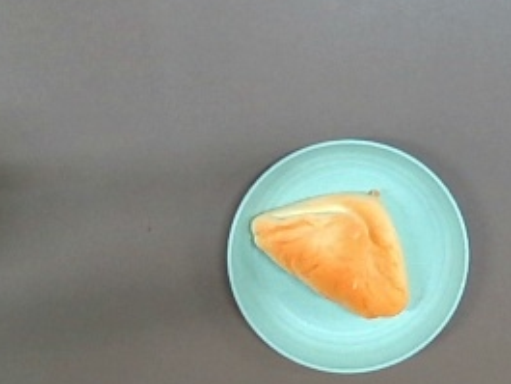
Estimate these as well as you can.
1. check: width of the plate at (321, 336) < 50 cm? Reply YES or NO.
YES
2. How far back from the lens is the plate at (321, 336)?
about 63.6 cm
